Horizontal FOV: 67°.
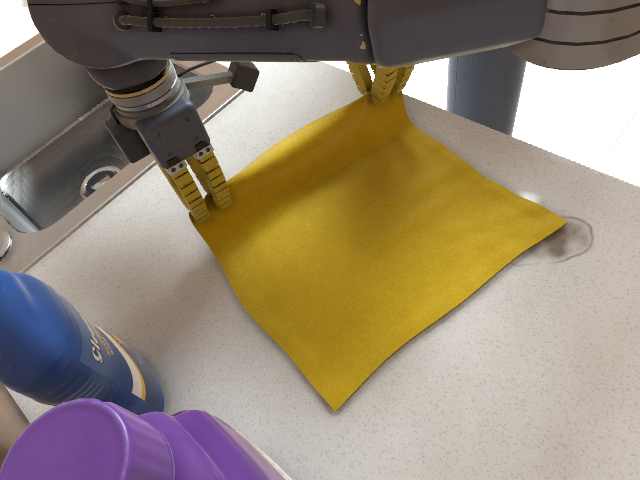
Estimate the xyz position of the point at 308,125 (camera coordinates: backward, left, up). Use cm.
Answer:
(-61.4, 1.5, 14.5)

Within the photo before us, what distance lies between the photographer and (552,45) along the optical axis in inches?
10.77

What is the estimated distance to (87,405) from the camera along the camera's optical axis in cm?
20.2

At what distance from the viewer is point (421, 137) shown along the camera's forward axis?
639 millimetres

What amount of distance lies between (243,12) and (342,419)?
1.170 ft

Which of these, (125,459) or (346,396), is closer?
(125,459)

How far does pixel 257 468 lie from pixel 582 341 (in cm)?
34.6

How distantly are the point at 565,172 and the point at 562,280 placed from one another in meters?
0.149

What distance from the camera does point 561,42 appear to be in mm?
271

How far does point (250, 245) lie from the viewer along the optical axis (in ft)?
1.936

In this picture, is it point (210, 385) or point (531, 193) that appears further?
point (531, 193)

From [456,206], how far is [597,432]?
0.877 ft

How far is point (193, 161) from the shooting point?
54.7 centimetres

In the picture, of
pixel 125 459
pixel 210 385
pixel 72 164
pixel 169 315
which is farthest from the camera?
pixel 72 164

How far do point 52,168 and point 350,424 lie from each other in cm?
87.7

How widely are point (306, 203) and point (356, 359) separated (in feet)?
0.708

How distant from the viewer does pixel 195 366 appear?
0.517 m

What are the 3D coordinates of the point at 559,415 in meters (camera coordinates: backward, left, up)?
(-0.428, -0.212, -0.155)

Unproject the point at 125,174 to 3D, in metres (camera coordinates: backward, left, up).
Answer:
(-0.706, 0.284, 0.096)

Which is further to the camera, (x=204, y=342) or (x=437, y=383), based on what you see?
(x=204, y=342)

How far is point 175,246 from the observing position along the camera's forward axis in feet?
2.020

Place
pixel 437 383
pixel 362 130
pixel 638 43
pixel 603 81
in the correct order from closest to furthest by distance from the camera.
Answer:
pixel 638 43, pixel 437 383, pixel 362 130, pixel 603 81

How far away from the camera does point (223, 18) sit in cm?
30.0
